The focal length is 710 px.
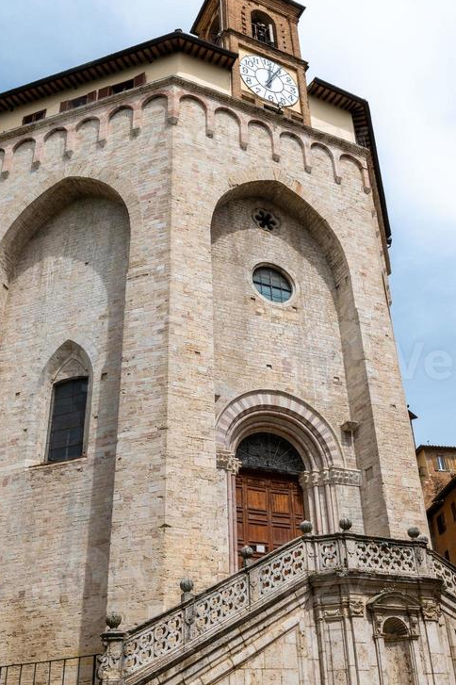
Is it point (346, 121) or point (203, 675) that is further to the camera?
point (346, 121)

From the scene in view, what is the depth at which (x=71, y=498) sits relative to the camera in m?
15.1

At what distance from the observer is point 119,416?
1486 centimetres

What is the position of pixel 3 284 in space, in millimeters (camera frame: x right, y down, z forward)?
(-5994, -1548, 19217)

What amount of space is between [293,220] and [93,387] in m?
8.04

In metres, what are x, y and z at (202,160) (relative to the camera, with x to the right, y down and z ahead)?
(-0.68, -4.80, 19.06)

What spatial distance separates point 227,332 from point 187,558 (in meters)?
6.25

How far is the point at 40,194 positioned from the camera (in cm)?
1959

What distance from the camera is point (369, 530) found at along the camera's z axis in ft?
52.2

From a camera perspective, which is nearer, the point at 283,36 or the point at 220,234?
the point at 220,234

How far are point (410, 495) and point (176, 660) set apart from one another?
782cm

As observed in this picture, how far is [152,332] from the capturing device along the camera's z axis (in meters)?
15.7

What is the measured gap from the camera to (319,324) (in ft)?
62.5

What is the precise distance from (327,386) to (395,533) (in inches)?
166

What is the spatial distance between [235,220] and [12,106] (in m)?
8.36

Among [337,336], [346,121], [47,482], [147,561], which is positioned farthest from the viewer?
[346,121]

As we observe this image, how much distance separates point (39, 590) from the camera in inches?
561

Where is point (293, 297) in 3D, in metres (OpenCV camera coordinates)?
(1.77, -1.22, 19.21)

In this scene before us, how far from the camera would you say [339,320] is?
19.4 m

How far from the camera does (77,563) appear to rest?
46.8ft

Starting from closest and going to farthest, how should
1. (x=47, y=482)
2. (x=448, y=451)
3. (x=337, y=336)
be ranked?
1. (x=47, y=482)
2. (x=337, y=336)
3. (x=448, y=451)

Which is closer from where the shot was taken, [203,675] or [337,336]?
[203,675]

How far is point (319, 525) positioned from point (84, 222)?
402 inches
